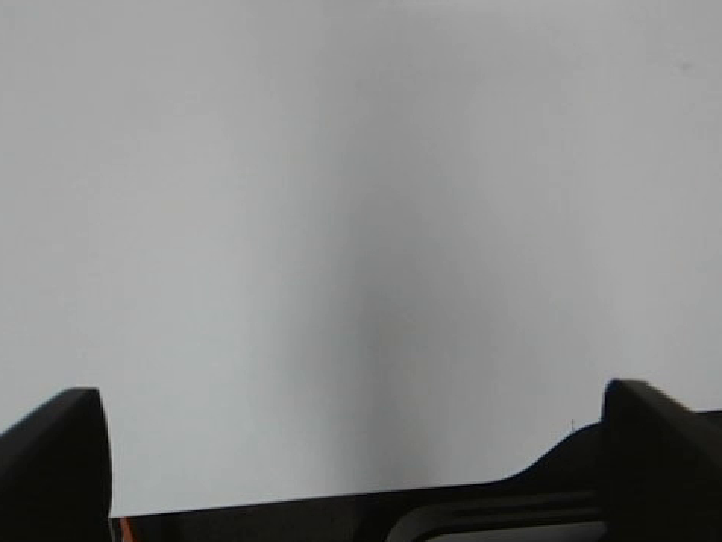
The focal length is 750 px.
Question: In this photo, does point x=590, y=201 lie less than 900mm from the point the shot was taken from?
Answer: yes

Question: What is the distance between the camera and point x=499, y=368? No need to be exact.
Answer: about 373mm

Question: Estimate the camera's range to point x=70, y=155. No need to be exact.
Answer: about 373mm

Question: Camera distance of point x=223, y=398? No need to be exact.
Answer: about 367mm

